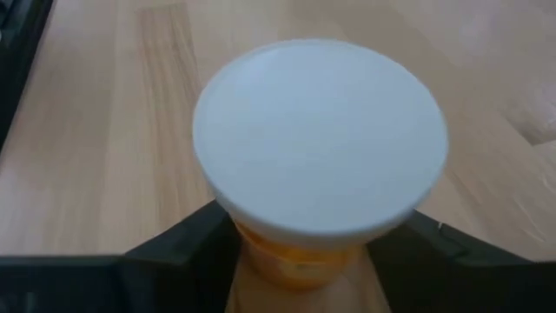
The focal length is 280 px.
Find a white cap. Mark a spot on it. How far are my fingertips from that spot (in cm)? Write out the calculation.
Where the fingertips would meet: at (305, 204), depth ~ 10.9 cm
White cap: at (321, 140), depth ~ 5.3 cm
Ahead = object depth - fingertip depth = 5.3 - 10.9 = -5.6 cm
Right of the fingertips ~ -0.2 cm
Down from the fingertips ~ -2.1 cm
Straight-line distance = sqrt(ahead**2 + right**2 + down**2) = sqrt((-5.6)**2 + (-0.2)**2 + (-2.1)**2) = 6.0 cm
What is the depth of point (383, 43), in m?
0.176
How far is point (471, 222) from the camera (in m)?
0.109
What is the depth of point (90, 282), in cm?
3.4
